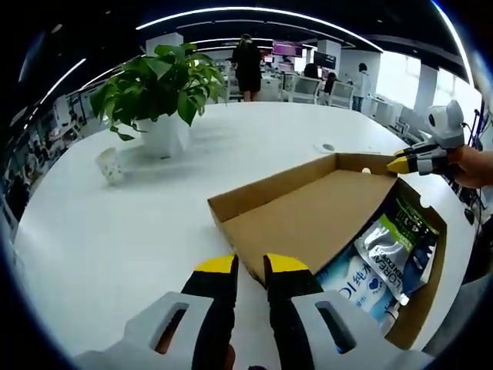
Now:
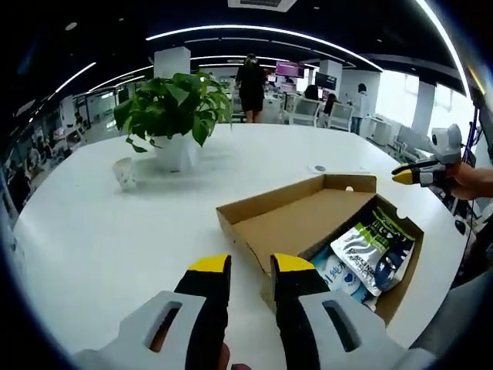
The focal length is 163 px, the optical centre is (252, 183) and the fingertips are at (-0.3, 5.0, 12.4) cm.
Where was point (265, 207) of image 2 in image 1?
[268, 195]
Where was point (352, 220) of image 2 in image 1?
[377, 212]
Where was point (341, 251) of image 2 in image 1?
[366, 251]
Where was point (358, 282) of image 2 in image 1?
[384, 288]
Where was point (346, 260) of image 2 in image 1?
[371, 262]
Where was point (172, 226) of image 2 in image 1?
[160, 222]
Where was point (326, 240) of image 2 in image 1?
[350, 238]
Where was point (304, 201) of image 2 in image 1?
[315, 185]
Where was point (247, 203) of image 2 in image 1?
[244, 192]
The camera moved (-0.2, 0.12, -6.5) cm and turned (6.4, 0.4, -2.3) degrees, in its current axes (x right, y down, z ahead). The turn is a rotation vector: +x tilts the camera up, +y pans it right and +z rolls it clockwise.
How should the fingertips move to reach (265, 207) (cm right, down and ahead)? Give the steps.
In image 1: (268, 195)
Lens distortion: small
With the camera's turn undone = (268, 195) rotated by (-6.4, -0.4, 2.3) degrees = (266, 214)
Disparity in y = 214 − 207 = 7 px, too small to triangulate
Depth ≈ 32.2 cm
Right of the camera = (x − centre x) × depth / focal length = (265 − 252) × 32.2 / 163 = 2.6 cm
Down from the camera = (y − centre y) × depth / focal length = (207 − 183) × 32.2 / 163 = 4.7 cm
From the fingertips = (right, down, depth) − fingertips = (2.6, 4.7, 32.2) − (-0.3, 5.0, 12.4) = (2.9, -0.3, 19.8) cm
Is that point where the fingertips would close? no
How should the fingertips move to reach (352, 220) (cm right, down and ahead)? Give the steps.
In image 1: (377, 212)
Lens distortion: too large to triangulate
Depth ≈ 23.5 cm
Right of the camera ≈ 17.0 cm
Down from the camera ≈ 6.3 cm
From the fingertips = (right, down, depth) − fingertips = (17.0, 6.3, 23.5) − (-0.3, 5.0, 12.4) = (17.3, 1.3, 11.1) cm
Is that point where the fingertips would close? no
